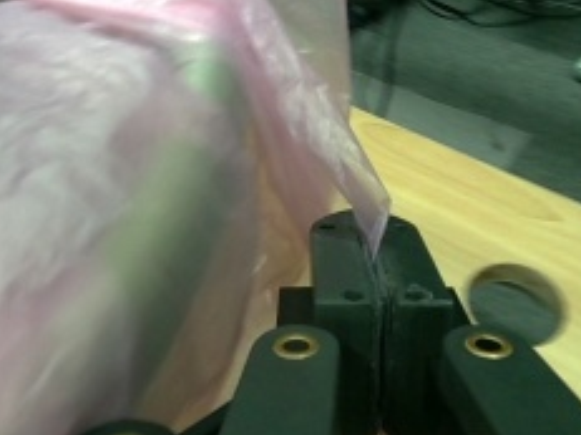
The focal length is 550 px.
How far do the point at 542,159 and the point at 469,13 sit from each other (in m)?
0.638

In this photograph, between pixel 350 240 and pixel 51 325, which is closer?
pixel 51 325

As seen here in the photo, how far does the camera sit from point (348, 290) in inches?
3.23

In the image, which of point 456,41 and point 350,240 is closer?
point 350,240

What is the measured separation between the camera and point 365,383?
8.0cm

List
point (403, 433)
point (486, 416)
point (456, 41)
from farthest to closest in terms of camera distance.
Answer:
point (456, 41) → point (403, 433) → point (486, 416)

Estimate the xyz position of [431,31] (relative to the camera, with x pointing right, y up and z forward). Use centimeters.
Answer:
(41.8, 55.1, 159.9)

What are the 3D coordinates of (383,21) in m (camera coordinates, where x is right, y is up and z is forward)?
(0.284, 0.596, 1.650)

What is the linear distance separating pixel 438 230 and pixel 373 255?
0.731 ft

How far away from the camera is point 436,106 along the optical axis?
4.536ft

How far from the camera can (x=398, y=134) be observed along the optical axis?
1.174 feet

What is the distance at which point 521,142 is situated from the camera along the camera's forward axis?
4.194ft

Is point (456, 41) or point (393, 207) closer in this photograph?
point (393, 207)

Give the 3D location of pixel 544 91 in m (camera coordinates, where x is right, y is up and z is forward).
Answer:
(0.659, 0.326, 1.384)

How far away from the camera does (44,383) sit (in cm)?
6.4

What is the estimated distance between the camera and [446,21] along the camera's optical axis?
1.625 m

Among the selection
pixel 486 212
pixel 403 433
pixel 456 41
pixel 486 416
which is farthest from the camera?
pixel 456 41

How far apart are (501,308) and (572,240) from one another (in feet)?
0.193

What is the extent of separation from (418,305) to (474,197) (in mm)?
258

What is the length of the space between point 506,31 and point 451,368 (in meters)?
1.720

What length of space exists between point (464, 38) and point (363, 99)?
399 millimetres

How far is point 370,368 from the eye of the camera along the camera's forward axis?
80 mm

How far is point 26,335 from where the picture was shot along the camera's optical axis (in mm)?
67
